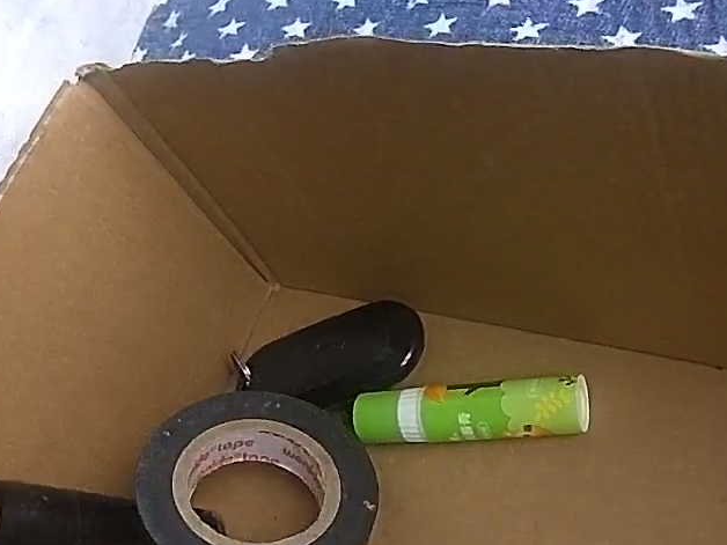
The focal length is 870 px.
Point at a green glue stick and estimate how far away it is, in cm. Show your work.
Pixel: (475, 411)
Edges: (351, 420), (590, 403)
Size in the image = √((590 − 351)² + (420 − 403)²) = 240 px
Actual size ≈ 6.6 cm
Distance from the camera = focal length × actual size ÷ size in the image = 870 × 6.6 ÷ 240 = 23.9 cm
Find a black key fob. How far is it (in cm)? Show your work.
Pixel: (346, 345)
Edges: (316, 321), (349, 404)
Size in the image = √((349 − 316)² + (404 − 321)²) = 89 px
Actual size ≈ 2.8 cm
Distance from the camera = focal length × actual size ÷ size in the image = 870 × 2.8 ÷ 89 = 27.4 cm
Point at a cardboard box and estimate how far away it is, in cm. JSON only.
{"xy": [641, 189], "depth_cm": 16.7}
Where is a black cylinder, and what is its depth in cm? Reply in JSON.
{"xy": [52, 521], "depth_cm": 21.1}
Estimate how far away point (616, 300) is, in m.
0.211
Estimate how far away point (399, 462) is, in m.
0.244
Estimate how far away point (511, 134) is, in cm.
16.9
